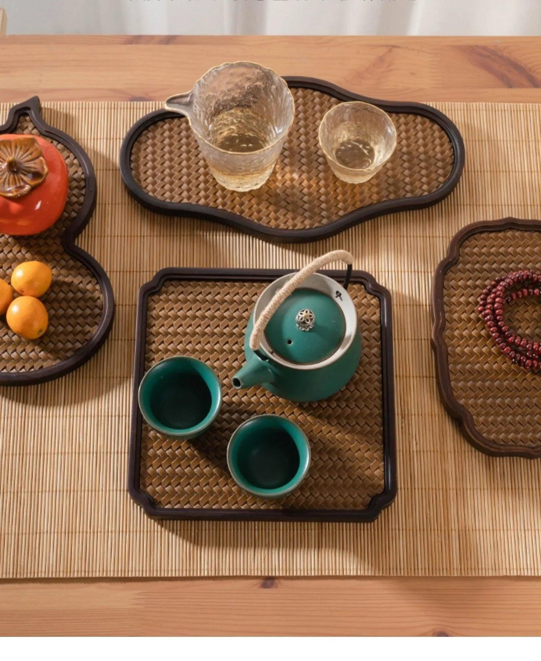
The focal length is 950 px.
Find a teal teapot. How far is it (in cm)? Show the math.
Location: (302, 335)
Edges: (276, 394), (339, 250)
Size in pixels = √((339 − 276)² + (394 − 250)²) = 157 px
Actual size ≈ 12.1 cm
Depth = focal length × actual size / size in pixels = 950 × 12.1 / 157 = 73.2 cm
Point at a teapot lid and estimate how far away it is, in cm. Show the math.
Location: (308, 323)
Edges: (261, 340), (353, 306)
Size in pixels = √((353 − 261)² + (340 − 306)²) = 98 px
Actual size ≈ 7.6 cm
Depth = focal length × actual size / size in pixels = 950 × 7.6 / 98 = 73.7 cm
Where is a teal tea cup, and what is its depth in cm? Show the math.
Location: (179, 397)
Edges: (139, 404), (221, 390)
Size in pixels = √((221 − 139)² + (404 − 390)²) = 83 px
Actual size ≈ 6.7 cm
Depth = focal length × actual size / size in pixels = 950 × 6.7 / 83 = 76.7 cm
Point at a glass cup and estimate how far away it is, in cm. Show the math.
Location: (238, 121)
Edges: (227, 62), (251, 189)
Size in pixels = √((251 − 227)² + (189 − 62)²) = 129 px
Actual size ≈ 11.3 cm
Depth = focal length × actual size / size in pixels = 950 × 11.3 / 129 = 83.2 cm
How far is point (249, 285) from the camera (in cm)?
82.7
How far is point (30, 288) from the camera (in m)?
0.796
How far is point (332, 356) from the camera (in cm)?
72.8
